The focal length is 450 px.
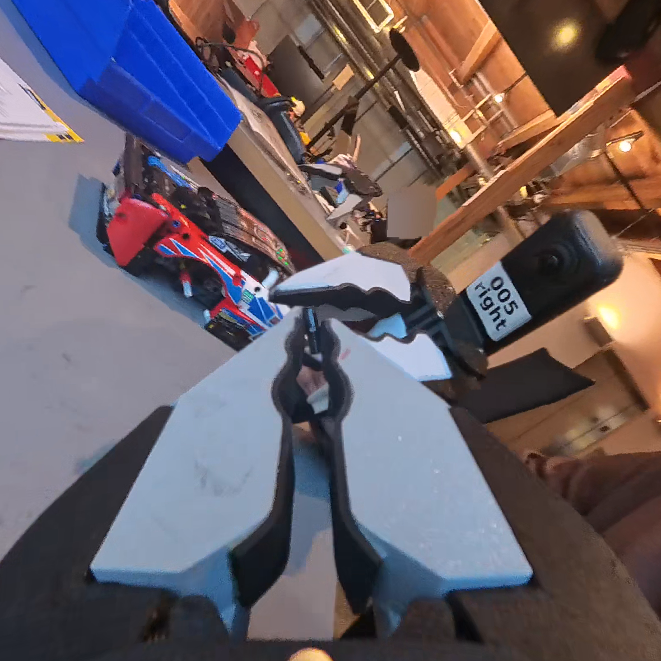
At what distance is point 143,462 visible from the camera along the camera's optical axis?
7.9 cm

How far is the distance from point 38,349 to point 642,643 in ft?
0.729

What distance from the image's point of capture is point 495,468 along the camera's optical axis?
80 millimetres

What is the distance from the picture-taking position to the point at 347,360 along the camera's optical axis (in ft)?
0.361

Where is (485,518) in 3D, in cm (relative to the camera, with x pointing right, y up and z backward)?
(2.5, -3.1, -7.1)

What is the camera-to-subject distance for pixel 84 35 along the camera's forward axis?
458 mm

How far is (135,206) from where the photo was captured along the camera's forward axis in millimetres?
287

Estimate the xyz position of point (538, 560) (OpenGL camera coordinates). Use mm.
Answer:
(30, -34, -65)

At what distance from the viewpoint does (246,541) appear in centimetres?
6.6

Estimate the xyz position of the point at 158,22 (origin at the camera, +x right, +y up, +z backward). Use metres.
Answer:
(-0.248, 0.434, -0.676)

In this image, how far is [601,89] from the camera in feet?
13.089

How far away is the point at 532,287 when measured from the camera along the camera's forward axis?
256 mm

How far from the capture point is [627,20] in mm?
3344
